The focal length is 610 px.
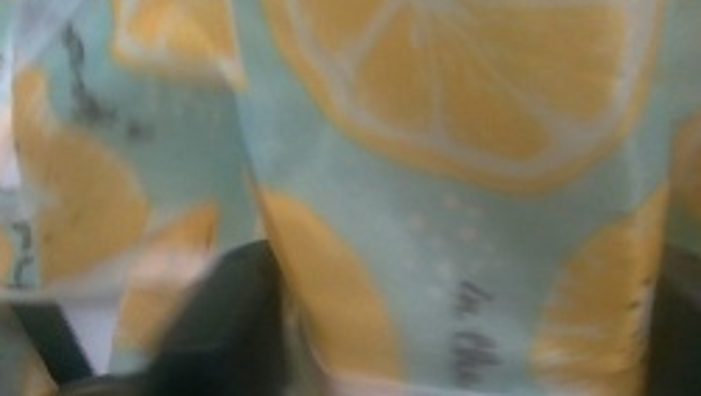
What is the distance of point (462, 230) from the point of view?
0.080 m

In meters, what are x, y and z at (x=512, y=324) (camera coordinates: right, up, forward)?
(0.022, -0.017, 0.080)

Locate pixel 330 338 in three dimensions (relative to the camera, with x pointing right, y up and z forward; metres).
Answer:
(-0.003, -0.021, 0.087)

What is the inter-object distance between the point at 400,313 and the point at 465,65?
34 millimetres

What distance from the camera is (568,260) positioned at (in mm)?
77

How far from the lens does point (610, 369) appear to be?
7.8 cm

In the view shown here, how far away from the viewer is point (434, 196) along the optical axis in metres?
0.081

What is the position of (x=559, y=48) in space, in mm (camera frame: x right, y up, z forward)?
(25, 18, 73)

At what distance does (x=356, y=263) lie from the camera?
85 mm

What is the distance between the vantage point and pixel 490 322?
0.080 metres

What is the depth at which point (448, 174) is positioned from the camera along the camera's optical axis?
0.261 feet

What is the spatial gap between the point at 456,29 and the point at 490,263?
3.0cm

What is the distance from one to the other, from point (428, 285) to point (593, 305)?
2.2 cm

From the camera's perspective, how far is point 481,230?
7.9 centimetres

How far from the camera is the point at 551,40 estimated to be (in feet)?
0.239
